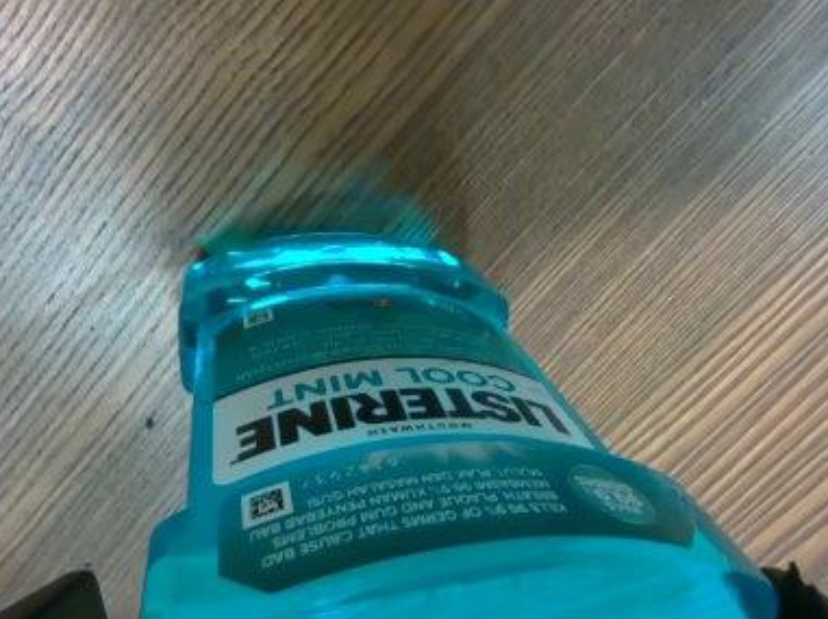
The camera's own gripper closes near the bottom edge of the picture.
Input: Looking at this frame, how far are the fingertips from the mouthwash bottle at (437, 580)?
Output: Approximately 2.9 cm.
